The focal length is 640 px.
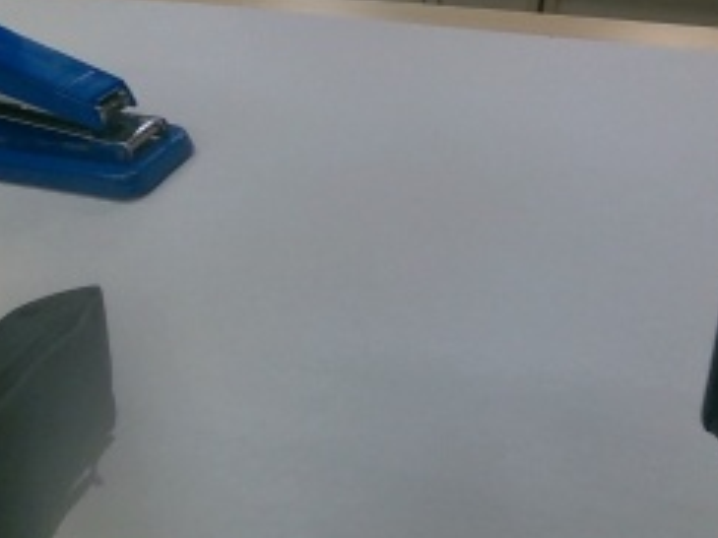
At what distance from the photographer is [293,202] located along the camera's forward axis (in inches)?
10.01

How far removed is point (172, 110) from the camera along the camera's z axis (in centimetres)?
32.2

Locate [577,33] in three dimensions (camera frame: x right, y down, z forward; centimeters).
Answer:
(14.7, -15.9, 43.4)

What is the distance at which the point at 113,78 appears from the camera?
266 mm

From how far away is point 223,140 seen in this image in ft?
0.97

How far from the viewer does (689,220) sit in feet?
0.76

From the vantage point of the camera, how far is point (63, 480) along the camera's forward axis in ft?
0.25

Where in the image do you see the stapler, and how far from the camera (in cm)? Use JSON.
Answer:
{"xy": [36, 104], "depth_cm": 26.2}

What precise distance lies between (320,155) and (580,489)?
0.584ft

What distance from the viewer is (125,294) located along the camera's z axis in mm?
217

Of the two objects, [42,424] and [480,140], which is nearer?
[42,424]

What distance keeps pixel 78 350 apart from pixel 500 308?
0.15 metres

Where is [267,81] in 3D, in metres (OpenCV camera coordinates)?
(-0.049, -0.101, 0.345)

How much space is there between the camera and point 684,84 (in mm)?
315

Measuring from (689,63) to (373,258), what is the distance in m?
0.22

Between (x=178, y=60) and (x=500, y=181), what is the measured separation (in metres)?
0.22

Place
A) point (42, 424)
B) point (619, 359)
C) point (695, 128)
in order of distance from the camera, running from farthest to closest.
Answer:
point (695, 128) > point (619, 359) > point (42, 424)

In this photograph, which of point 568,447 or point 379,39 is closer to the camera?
point 568,447
